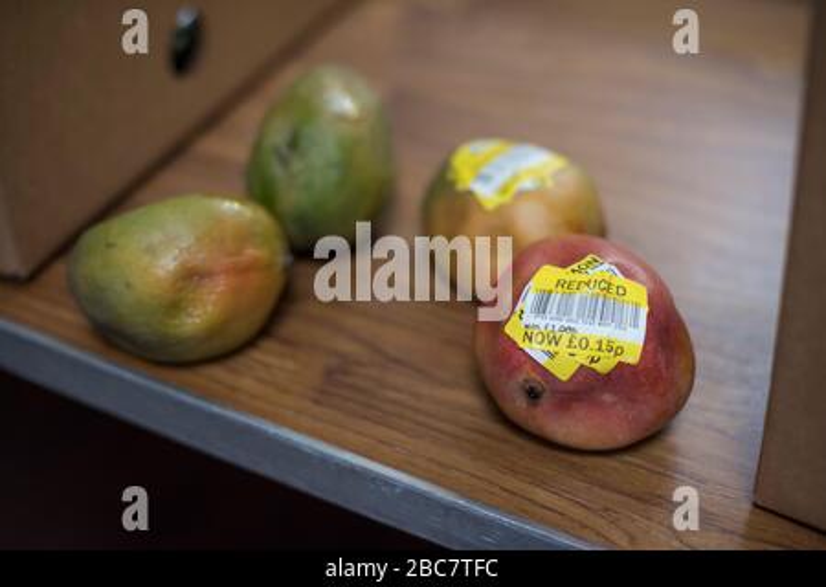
How broad is the mango at pixel (180,276)? In cm, please. Tell me briefly. Around 7.8 cm across.
From this photo, how wide is the reduced price label at pixel (580,318)? In cm, please. Tell me briefly. I'd put it at 6.3 cm.
